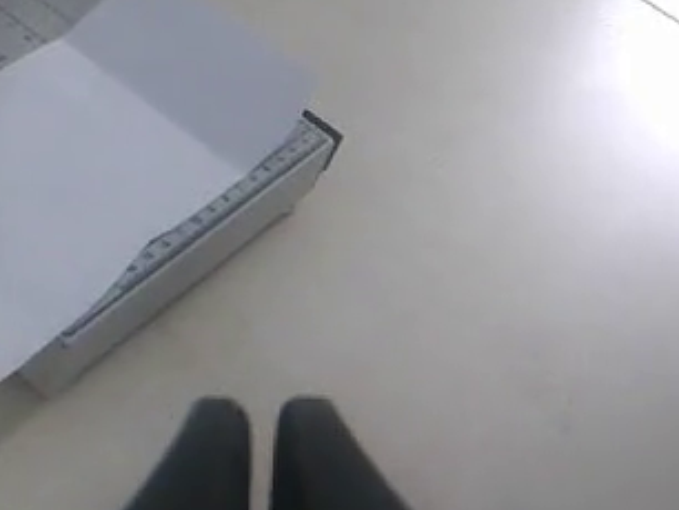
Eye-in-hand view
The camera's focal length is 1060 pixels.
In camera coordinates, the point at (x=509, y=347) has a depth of 0.480 metres.
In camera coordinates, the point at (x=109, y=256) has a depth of 0.379 metres.
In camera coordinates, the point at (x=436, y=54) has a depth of 0.626 metres.
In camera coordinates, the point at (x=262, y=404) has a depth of 0.409 metres.
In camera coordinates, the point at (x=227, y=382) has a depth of 0.409 metres.
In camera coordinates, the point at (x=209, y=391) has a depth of 0.404 metres.
